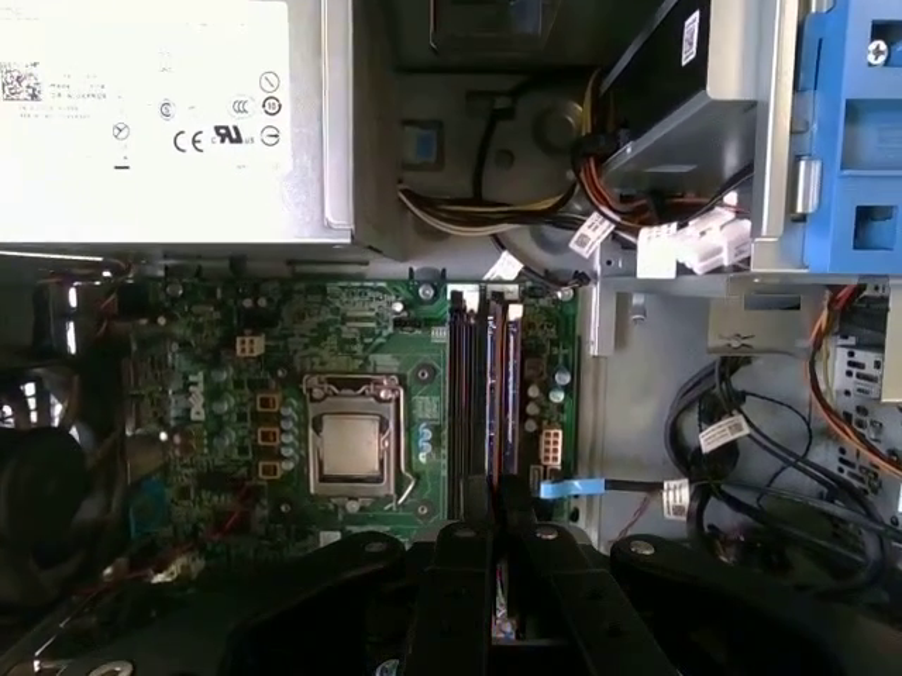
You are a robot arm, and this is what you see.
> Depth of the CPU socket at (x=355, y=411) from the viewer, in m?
0.29 m
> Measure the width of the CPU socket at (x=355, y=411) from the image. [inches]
2 in
